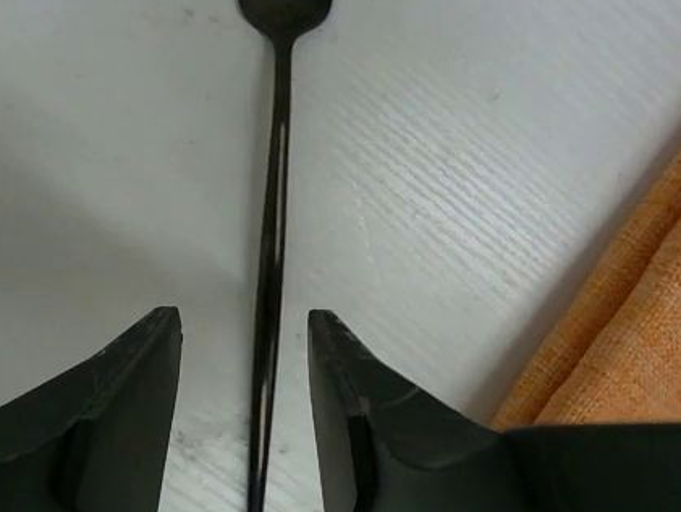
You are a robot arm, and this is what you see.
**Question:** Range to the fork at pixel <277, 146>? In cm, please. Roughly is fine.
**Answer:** 17 centimetres.

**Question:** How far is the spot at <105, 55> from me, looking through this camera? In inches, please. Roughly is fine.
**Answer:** 6 inches.

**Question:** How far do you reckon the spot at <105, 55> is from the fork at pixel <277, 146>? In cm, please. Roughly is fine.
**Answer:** 5 centimetres.

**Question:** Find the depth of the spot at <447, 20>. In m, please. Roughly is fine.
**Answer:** 0.18 metres.

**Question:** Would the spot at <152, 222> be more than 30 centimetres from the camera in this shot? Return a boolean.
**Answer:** False

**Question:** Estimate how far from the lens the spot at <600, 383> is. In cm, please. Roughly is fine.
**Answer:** 18 centimetres.

